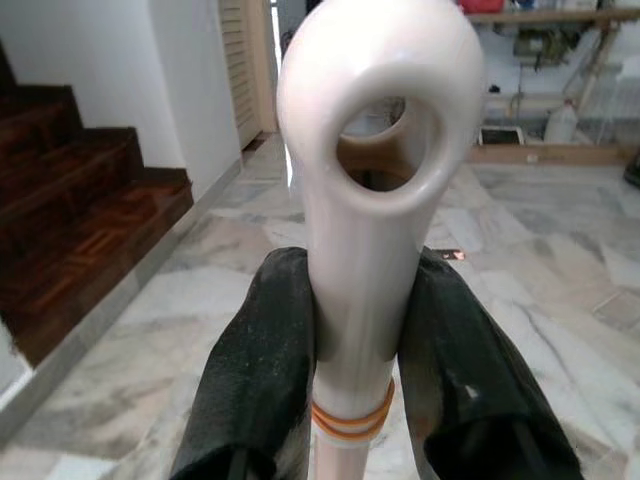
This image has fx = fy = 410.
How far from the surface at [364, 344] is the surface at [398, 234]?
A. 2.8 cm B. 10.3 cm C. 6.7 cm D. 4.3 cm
A. 2.8 cm
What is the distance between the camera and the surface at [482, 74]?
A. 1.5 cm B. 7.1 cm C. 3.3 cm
B. 7.1 cm
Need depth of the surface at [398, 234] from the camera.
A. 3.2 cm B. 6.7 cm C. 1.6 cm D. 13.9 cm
B. 6.7 cm
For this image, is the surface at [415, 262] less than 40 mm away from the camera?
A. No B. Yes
A. No
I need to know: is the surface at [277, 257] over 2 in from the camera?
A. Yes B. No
A. Yes
